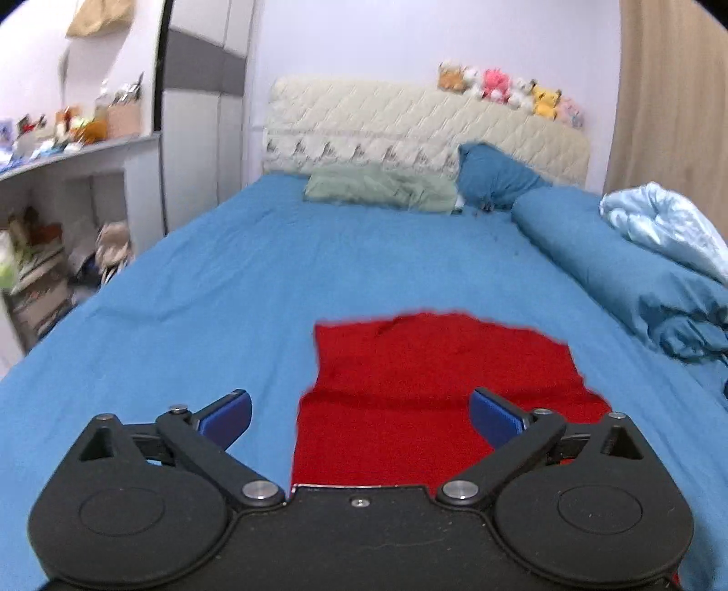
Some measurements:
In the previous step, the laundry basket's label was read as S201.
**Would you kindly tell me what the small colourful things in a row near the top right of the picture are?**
They are soft toys.

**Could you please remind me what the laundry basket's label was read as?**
It was S201.

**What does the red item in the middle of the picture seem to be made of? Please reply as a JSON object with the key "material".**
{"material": "fabric"}

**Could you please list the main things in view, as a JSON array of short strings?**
["bed with blue sheet", "red cloth", "green pillow", "blue pillow", "rolled blue bedding", "cream quilted headboard", "soft toys", "cluttered desk", "beige curtain", "black gripper"]

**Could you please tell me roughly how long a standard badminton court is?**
A standard badminton court is about 13.4 metres long.

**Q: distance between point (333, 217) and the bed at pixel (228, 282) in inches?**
22

